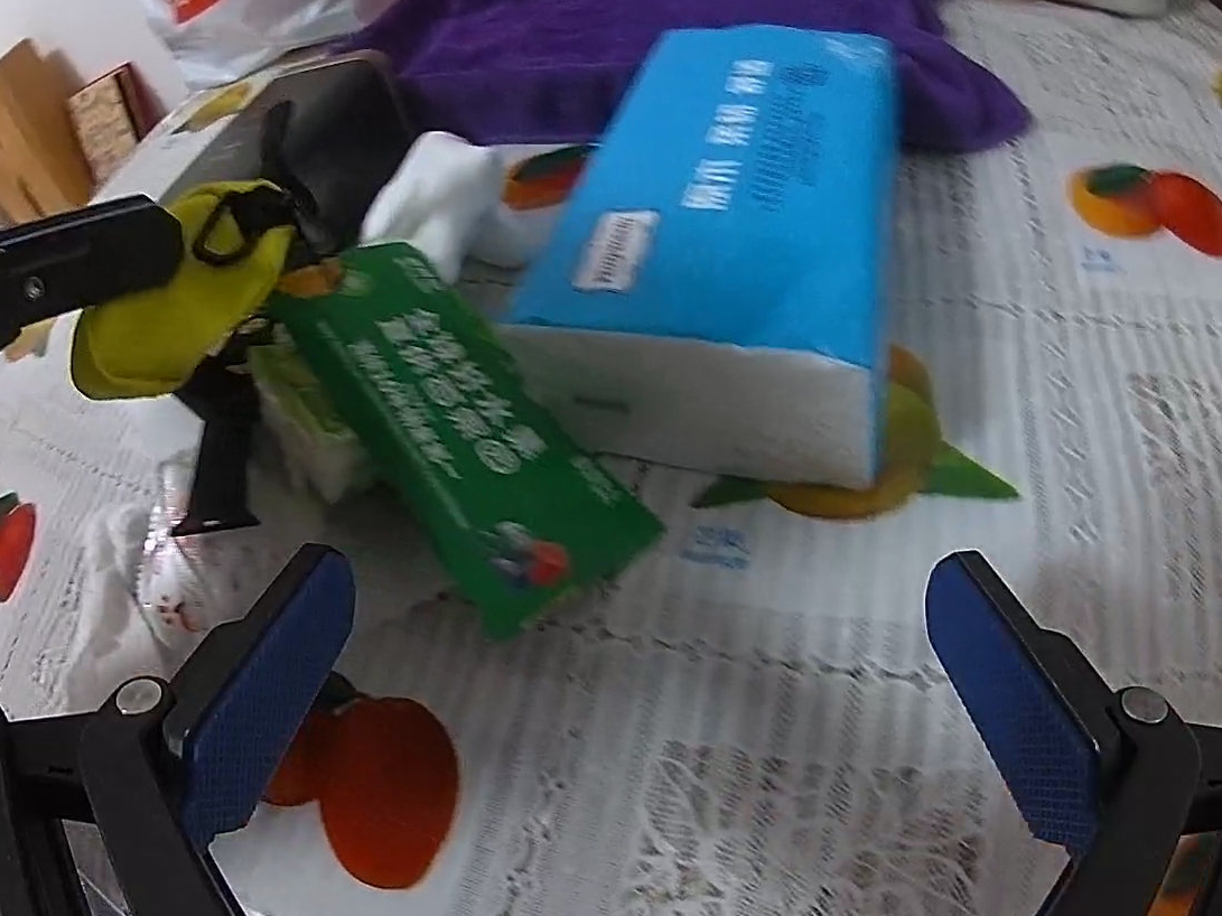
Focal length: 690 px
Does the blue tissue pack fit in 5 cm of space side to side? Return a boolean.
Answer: false
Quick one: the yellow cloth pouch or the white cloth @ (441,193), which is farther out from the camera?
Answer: the white cloth
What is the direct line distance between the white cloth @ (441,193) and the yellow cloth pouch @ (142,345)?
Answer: 12.5 cm
